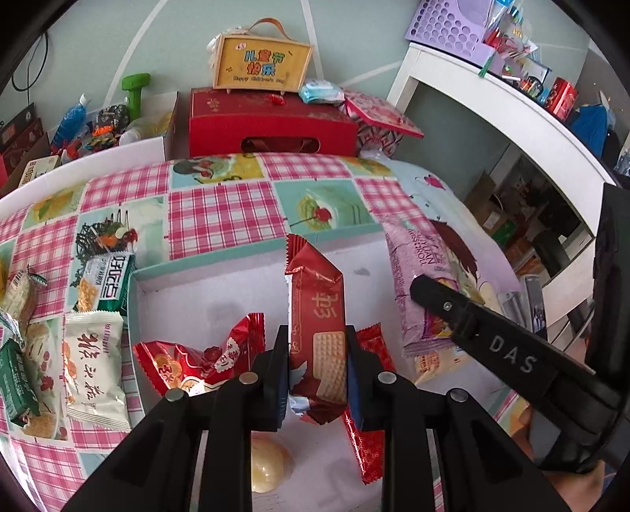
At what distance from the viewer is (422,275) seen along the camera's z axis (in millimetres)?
149

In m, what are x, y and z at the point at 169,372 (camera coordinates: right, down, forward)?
(-0.080, 0.056, 0.109)

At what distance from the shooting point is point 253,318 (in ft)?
0.450

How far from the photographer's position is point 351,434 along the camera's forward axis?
0.144m

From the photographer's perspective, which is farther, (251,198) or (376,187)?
(376,187)

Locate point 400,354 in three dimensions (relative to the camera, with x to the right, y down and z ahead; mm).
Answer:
(77, 75, 199)

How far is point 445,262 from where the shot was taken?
164 millimetres

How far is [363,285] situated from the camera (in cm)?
23.4

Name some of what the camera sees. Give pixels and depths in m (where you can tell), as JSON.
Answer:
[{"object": "green packet", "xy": [17, 378]}, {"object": "red biscuit packet", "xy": [317, 315], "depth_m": 0.100}, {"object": "white packet", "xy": [92, 366]}, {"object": "red box", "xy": [272, 122], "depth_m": 0.362}, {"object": "red candy-shaped bag", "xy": [196, 362], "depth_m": 0.112}, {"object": "round yellow pastry", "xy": [270, 464], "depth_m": 0.101}]

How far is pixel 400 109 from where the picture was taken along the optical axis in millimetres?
576

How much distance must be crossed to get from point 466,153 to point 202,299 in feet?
4.505

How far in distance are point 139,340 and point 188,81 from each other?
1.939ft

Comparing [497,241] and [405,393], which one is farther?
[497,241]

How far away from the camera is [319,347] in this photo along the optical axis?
0.095 meters

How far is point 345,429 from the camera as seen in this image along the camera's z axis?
0.151 metres

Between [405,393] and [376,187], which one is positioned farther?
[376,187]

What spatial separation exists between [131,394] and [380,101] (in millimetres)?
774

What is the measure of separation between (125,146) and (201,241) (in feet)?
0.691
